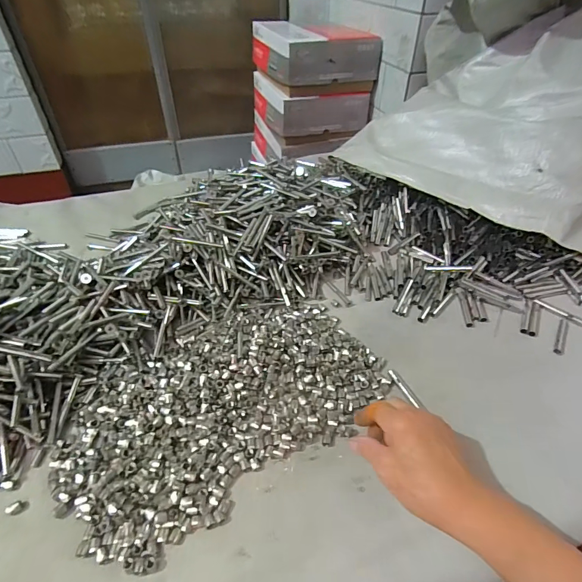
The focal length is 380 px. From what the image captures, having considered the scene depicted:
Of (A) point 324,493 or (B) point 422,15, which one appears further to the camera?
(B) point 422,15

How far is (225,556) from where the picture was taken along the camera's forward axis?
1.112 feet

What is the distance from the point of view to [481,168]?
646mm

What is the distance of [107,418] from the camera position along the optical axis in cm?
43.4

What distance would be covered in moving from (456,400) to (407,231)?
32.9 centimetres

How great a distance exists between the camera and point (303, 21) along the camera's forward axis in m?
1.381

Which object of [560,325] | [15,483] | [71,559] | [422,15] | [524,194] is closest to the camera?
[71,559]

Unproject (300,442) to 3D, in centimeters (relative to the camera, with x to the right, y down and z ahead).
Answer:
(1.1, 16.4, 41.2)

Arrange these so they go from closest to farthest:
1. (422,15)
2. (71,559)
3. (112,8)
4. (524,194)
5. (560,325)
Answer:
(71,559), (560,325), (524,194), (422,15), (112,8)

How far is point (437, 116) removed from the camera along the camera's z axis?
2.292 feet

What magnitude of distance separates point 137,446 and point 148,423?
0.084ft

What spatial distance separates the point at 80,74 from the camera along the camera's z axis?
1374 millimetres

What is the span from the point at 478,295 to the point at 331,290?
215 mm

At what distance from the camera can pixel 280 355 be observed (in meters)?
0.478

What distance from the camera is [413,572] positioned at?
1.068ft

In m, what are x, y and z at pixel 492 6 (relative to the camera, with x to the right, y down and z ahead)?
(0.333, -0.470, 0.628)

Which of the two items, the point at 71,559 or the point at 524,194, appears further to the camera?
the point at 524,194

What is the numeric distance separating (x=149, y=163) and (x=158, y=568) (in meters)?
1.557

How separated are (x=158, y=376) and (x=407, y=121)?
0.646 m

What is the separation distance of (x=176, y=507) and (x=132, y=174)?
1516 mm

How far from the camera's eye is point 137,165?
1588 millimetres

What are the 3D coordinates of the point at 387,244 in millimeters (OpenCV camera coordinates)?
(168, -81, 660)
